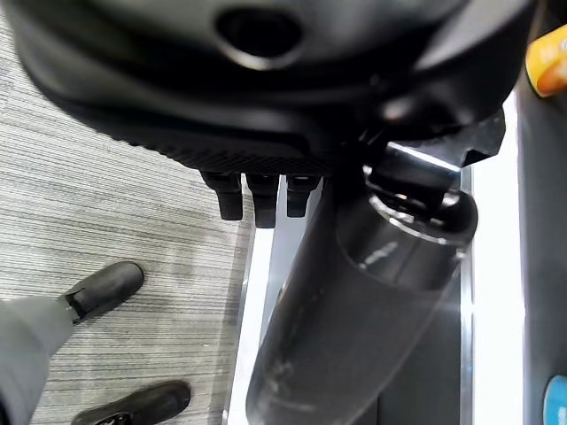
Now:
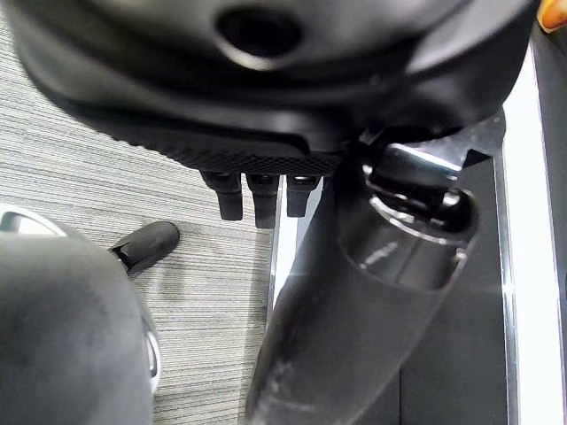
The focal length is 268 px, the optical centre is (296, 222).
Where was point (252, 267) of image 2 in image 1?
[224, 308]
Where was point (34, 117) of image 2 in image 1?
out of view
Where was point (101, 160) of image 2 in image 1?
[63, 196]
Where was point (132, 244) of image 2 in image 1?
[88, 290]
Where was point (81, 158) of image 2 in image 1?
[40, 193]
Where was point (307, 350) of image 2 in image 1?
on the gripper
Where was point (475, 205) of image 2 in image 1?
on the gripper
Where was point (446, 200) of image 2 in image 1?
on the gripper
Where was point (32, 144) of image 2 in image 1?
out of view
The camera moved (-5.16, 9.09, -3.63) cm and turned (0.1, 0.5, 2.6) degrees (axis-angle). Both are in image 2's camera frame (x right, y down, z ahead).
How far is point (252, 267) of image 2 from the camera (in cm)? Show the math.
In image 1: (224, 308)
Lens distortion: small
Corrected for the turn = (224, 308) rotated by (-0.1, -0.5, -2.6) degrees = (225, 312)
Shift in y = 312 - 267 = 45 px
Pixels from centre = 312 - 222 = 90 px
Depth = (focal length * move down - pixels from centre * move ahead) / shift = (268 * 9.09 - 90 * (-3.63)) / 45 = (2436.12 - (-326.7)) / 45 = 2762.82 / 45 = 61.4 cm
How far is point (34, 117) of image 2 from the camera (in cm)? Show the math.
In image 1: out of view, so can't triangulate
Depth by eye ≈ 47.2 cm
